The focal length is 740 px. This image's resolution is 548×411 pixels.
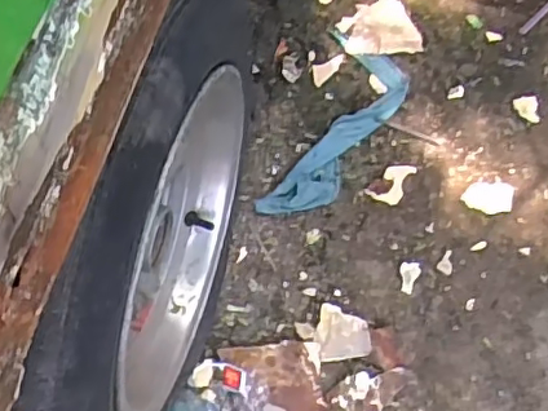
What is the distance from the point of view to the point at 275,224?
973 mm

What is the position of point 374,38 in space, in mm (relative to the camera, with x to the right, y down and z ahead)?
(143, -238, 1050)

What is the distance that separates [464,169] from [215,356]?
1.349 ft

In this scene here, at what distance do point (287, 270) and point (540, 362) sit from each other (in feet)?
1.094

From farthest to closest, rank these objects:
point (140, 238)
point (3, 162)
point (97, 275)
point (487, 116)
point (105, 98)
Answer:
point (487, 116) > point (140, 238) > point (97, 275) > point (105, 98) > point (3, 162)

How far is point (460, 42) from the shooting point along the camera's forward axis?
3.466 ft

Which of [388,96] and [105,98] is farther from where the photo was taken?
[388,96]

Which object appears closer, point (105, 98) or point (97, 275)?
point (105, 98)

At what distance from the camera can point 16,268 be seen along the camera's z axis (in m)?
0.360

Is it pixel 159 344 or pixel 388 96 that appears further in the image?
pixel 388 96

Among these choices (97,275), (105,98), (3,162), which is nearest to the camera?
(3,162)

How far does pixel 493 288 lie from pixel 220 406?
0.374 m

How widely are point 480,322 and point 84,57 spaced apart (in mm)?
697

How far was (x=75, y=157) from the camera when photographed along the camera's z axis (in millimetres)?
399

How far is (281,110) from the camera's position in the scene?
1.023m

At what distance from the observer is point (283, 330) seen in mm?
930

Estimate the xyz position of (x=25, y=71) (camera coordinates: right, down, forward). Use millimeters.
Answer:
(-109, -59, 328)

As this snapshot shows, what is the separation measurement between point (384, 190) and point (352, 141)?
0.081m

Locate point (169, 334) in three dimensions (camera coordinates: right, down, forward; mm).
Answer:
(-116, 143, 825)

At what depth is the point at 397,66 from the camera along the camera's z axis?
1.025 metres

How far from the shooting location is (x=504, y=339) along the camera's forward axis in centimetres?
91.9

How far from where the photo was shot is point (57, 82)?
0.345m

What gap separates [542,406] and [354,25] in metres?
0.571
